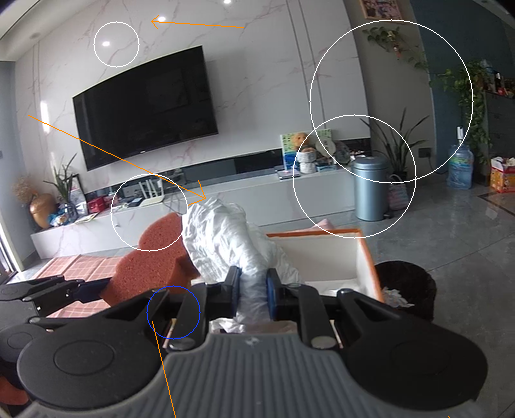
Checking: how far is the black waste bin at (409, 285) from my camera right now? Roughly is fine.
0.6 m from the camera.
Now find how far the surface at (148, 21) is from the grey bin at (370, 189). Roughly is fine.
They're about 2.1 m apart.
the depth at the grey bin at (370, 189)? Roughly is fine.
Depth: 1.4 m.
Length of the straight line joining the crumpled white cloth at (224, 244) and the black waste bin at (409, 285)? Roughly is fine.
roughly 0.8 m
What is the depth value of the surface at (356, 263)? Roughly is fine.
That's 0.4 m.
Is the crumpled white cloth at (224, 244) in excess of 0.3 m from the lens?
No.
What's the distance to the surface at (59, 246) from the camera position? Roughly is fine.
Around 1.7 m.
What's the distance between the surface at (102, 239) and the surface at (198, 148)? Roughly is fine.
~1.1 m
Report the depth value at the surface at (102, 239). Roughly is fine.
Estimated at 1.7 m.
